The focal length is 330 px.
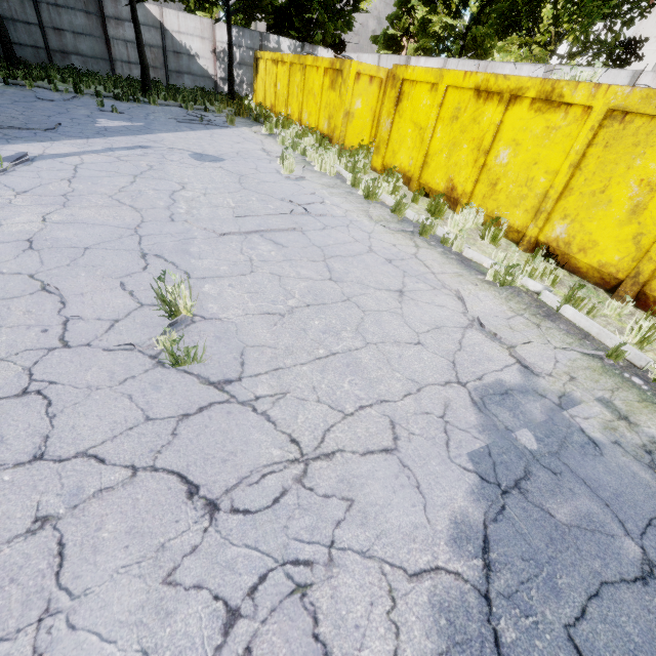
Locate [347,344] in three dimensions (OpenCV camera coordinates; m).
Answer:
(0.20, 0.17, 3.24)

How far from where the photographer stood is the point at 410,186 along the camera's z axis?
886cm

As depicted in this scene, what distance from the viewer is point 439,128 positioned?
781 cm

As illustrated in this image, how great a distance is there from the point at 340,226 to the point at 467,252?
2.24 m

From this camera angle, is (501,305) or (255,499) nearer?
(255,499)

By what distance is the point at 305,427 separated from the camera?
2.40 m

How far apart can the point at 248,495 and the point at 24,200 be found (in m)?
5.43

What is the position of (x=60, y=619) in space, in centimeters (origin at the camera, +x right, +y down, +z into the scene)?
(-116, 127, 142)

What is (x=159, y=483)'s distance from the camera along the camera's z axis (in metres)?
1.93

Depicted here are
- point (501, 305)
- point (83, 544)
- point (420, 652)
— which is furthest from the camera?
point (501, 305)

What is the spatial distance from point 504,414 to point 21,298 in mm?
4455

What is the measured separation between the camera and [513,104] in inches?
244

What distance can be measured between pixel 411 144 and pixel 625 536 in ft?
29.7

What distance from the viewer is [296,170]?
8.48 metres

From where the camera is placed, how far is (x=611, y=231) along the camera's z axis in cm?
514

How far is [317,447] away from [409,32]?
104 feet

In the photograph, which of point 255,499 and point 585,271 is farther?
point 585,271

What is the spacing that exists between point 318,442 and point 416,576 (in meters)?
0.94

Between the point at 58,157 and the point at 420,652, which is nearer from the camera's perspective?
the point at 420,652

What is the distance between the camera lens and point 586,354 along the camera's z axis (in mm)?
3811

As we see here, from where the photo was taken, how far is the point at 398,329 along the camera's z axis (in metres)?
3.59

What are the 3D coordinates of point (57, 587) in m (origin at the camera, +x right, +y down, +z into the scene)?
(-1.24, 1.19, 1.50)

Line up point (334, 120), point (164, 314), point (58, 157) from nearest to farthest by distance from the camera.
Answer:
1. point (164, 314)
2. point (58, 157)
3. point (334, 120)
